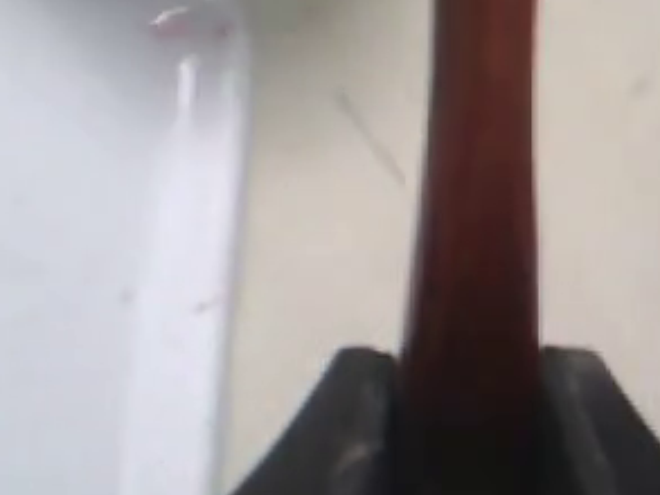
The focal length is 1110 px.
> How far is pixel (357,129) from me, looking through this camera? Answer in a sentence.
It's roughly 339 millimetres from the lens.
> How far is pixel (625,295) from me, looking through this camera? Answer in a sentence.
It's roughly 431 millimetres from the lens.
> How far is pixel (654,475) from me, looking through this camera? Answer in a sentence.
It's roughly 86 millimetres from the lens.
